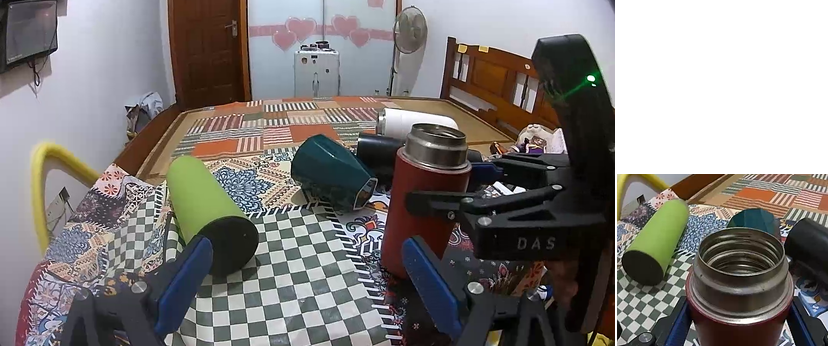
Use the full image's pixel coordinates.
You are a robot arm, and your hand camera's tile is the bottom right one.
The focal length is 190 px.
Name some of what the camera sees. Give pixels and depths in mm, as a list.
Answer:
- red cup (740, 296): 79 mm

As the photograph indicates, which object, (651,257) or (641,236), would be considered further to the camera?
(641,236)

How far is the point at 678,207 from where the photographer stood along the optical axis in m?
0.327

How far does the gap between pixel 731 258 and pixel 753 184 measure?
2.977ft

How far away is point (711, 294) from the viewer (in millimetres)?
84

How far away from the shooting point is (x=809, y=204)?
715mm

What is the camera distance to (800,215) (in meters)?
0.662

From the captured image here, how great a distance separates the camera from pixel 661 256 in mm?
241

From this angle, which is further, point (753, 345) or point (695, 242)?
point (695, 242)

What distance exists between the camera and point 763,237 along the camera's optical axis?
4.14 inches

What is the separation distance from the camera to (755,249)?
0.109 meters

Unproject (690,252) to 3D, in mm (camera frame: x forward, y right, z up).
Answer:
(306, -52, 12)

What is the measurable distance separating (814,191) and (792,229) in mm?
735

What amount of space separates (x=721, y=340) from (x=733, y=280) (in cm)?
3.5

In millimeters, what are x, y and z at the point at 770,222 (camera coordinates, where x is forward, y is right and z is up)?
(226, 58, 47)

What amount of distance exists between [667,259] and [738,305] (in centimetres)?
19.6

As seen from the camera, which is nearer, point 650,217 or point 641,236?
point 641,236

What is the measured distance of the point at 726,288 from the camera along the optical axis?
81mm
